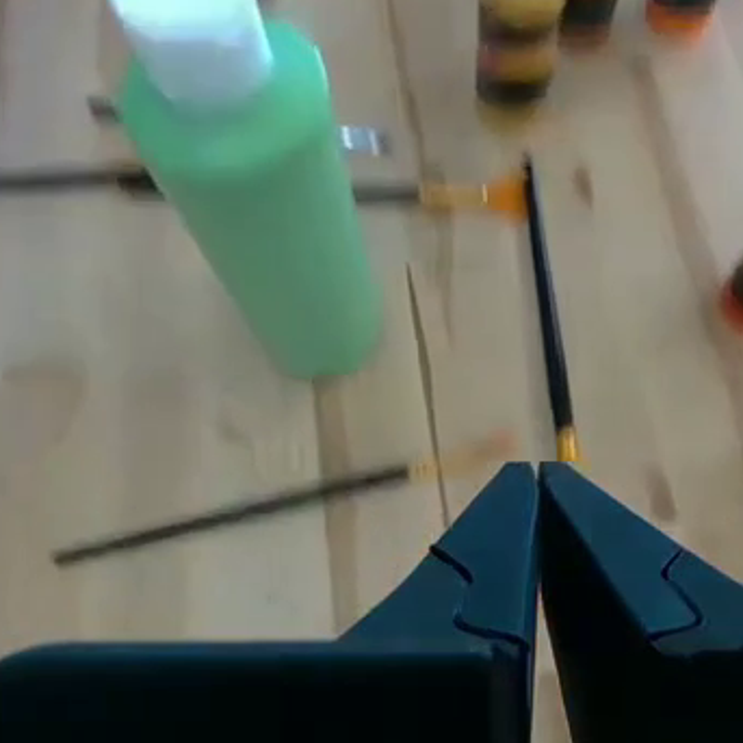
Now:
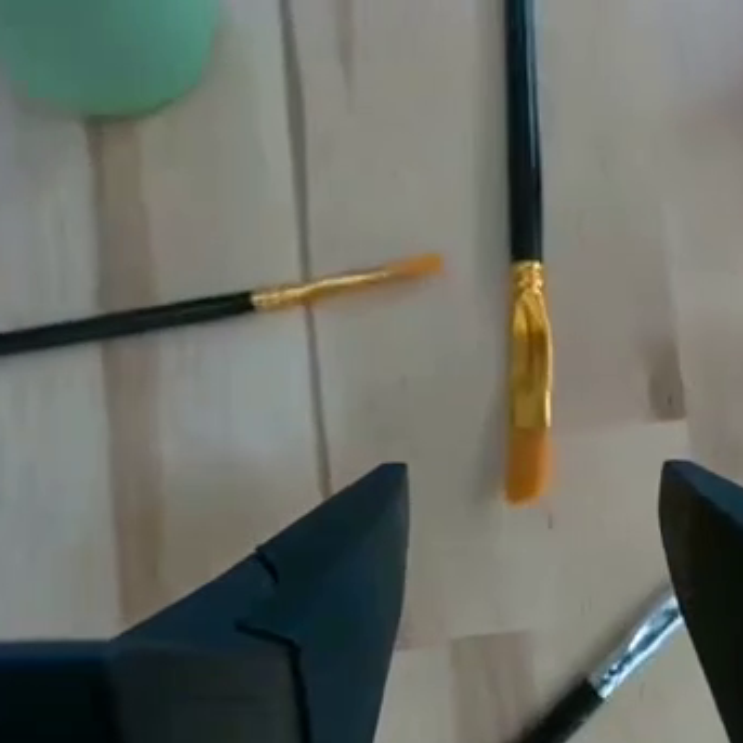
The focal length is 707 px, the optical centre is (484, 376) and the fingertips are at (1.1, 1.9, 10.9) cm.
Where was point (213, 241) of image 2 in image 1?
[382, 443]
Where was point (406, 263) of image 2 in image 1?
[491, 438]
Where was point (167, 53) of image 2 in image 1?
[360, 342]
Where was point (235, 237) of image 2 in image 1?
[393, 439]
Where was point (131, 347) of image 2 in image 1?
[341, 505]
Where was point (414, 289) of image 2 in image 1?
[499, 453]
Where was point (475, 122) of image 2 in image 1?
[526, 352]
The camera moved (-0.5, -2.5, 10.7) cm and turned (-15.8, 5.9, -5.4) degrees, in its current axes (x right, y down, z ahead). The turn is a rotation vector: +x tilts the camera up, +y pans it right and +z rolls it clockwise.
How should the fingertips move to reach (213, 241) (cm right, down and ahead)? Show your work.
In image 1: (382, 443)
Lens distortion: small
Corrected for the turn = (382, 443) rotated by (15.8, -5.9, 5.4) degrees = (307, 232)
Shift in x = 307 - 213 = 94 px
Pixels from centre = 307 - 484 = -177 px
Depth = (focal length × move right - pixels from centre × move ahead) / shift = (707 × (-0.5) - (-177) × 10.7) / 94 = (-353.5 - (-1893.9)) / 94 = 1540.4 / 94 = 16.4 cm
Right of the camera = (x - centre x) × depth / focal length = (213 - 484) × 16.4 / 707 = -6.3 cm
Down from the camera = (y - centre y) × depth / focal length = (241 - 376) × 16.4 / 707 = -3.1 cm
Offset = (right, down, depth) - fingertips = (-6.3, -3.1, 16.4) - (1.1, 1.9, 10.9) = (-7.4, -5.0, 5.5) cm
Is that point where the fingertips would close? no
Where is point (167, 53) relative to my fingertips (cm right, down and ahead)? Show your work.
In image 1: (360, 342)
Lens distortion: small
Corrected for the turn = (360, 342) rotated by (15.8, -5.9, 5.4) degrees = (287, 119)
Shift in x = 287 - 167 = 120 px
Pixels from centre = 287 - 484 = -197 px
Depth = (focal length × move right - pixels from centre × move ahead) / shift = (707 × (-0.5) - (-197) × 10.7) / 120 = (-353.5 - (-2107.9)) / 120 = 1754.4 / 120 = 14.6 cm
Right of the camera = (x - centre x) × depth / focal length = (167 - 484) × 14.6 / 707 = -6.5 cm
Down from the camera = (y - centre y) × depth / focal length = (53 - 376) × 14.6 / 707 = -6.7 cm
Offset = (right, down, depth) - fingertips = (-6.5, -6.7, 14.6) - (1.1, 1.9, 10.9) = (-7.6, -8.6, 3.7) cm
Is that point where the fingertips would close? no
